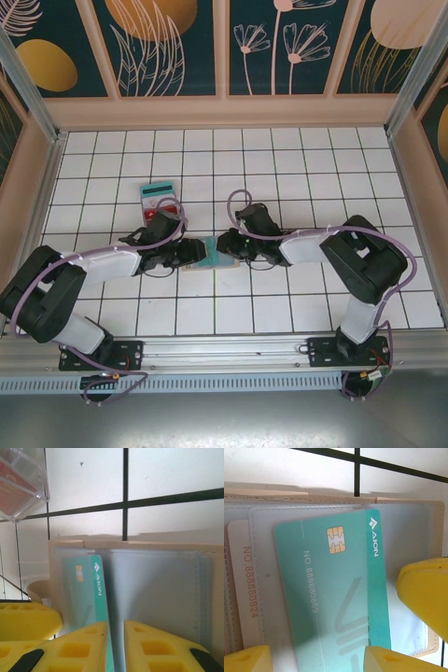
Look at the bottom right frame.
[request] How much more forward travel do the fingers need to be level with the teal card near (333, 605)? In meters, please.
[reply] 0.021 m
